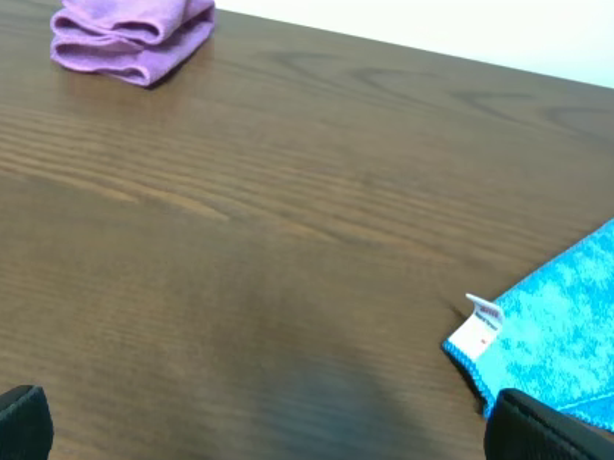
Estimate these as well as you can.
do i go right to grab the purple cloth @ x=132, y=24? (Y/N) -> N
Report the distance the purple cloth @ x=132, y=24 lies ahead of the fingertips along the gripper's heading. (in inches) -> It's 14.7 in.
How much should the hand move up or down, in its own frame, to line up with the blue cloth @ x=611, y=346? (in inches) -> The gripper's vertical error to the blue cloth @ x=611, y=346, expressed in its own frame, is 4.3 in down.
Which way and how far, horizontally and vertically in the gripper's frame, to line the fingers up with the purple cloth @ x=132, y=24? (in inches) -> The gripper should go 4.5 in to the left and 2.5 in up.
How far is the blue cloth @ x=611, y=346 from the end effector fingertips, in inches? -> 11.3 in.
